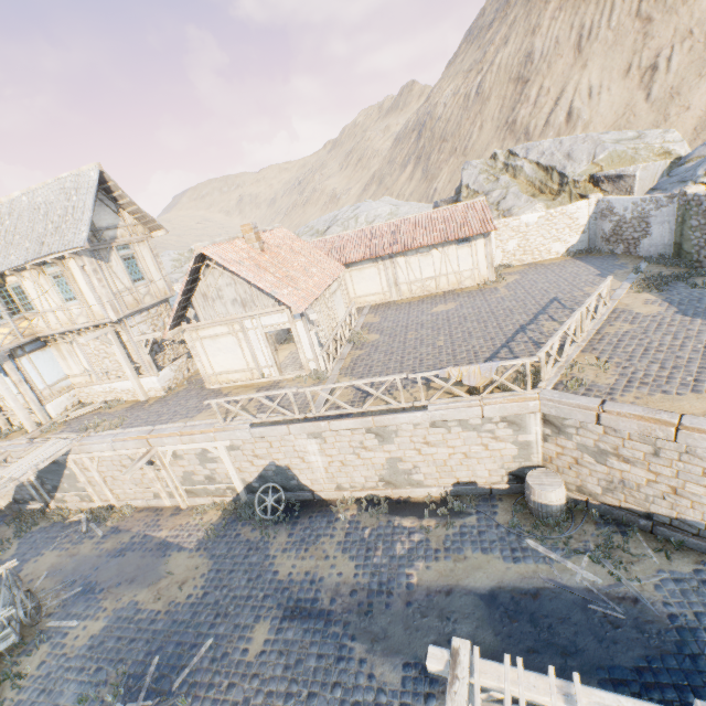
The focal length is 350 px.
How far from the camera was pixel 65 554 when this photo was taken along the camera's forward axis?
526 inches

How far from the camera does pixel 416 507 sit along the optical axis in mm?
11406

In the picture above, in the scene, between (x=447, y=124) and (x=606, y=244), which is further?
(x=447, y=124)

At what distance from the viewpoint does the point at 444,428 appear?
10617 millimetres

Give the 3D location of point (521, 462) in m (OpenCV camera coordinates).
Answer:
(5.06, 3.30, 10.61)

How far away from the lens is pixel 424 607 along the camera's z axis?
8.64m

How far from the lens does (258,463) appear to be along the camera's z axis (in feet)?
41.6

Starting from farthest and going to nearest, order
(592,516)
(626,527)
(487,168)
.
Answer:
(487,168) > (592,516) > (626,527)

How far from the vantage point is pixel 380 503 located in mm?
11930

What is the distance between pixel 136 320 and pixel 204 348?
154 inches

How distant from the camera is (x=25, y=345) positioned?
16250 mm

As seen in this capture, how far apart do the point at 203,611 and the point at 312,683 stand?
13.0 ft

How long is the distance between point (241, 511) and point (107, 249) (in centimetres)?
1232

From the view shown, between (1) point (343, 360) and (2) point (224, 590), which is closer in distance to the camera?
(2) point (224, 590)

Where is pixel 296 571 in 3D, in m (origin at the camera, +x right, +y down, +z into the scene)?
(-1.67, 6.42, 10.35)

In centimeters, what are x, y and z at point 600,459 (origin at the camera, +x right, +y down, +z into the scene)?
(641, 276, 914)

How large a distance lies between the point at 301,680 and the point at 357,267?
18.9 metres

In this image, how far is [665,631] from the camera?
23.4 ft

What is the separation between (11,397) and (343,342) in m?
14.7

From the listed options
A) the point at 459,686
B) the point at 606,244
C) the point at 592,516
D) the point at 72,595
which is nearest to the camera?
the point at 459,686

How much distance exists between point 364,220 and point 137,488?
28.2m

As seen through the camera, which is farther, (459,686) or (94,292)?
(94,292)

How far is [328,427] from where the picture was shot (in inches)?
444
